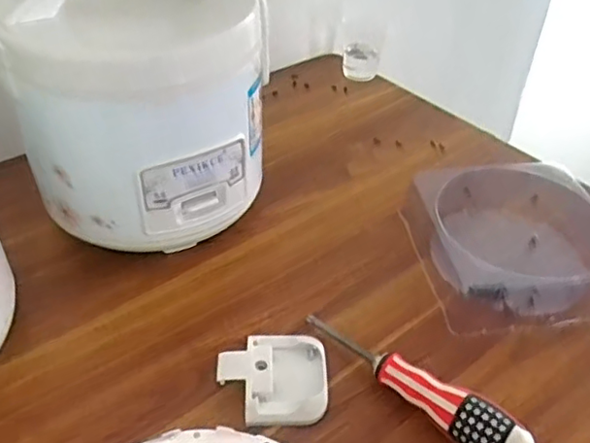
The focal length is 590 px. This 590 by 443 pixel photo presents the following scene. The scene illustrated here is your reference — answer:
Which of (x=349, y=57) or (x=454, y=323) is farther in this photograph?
(x=349, y=57)

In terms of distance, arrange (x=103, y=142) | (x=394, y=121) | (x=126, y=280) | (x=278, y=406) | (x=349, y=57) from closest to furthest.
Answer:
(x=278, y=406), (x=103, y=142), (x=126, y=280), (x=394, y=121), (x=349, y=57)

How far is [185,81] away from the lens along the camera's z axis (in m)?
0.47

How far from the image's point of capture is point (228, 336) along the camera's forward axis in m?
0.47

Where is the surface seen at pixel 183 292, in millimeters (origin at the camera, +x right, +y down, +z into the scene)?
(-93, 60, 500)

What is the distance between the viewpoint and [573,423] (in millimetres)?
420

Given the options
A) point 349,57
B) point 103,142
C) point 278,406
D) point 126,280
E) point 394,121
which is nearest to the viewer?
point 278,406

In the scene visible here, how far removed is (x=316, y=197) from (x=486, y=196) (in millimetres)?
184

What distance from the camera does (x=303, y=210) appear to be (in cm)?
59.6

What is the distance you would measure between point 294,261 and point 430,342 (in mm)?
141

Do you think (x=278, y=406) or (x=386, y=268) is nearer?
(x=278, y=406)

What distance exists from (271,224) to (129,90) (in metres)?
0.19

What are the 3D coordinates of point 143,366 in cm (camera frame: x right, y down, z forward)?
(-11.4, 10.9, 44.9)

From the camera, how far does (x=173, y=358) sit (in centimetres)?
45.3

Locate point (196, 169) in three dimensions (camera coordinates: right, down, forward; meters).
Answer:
(-0.078, -0.041, 0.471)

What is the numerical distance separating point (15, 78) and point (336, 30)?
1.804 ft

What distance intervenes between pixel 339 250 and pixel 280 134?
0.664 feet

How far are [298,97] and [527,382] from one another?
0.48 meters

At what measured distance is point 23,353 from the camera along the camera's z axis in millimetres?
444

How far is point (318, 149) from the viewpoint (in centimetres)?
68.5

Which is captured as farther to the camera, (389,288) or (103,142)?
(389,288)

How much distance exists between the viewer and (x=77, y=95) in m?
0.44

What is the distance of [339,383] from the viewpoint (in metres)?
0.44
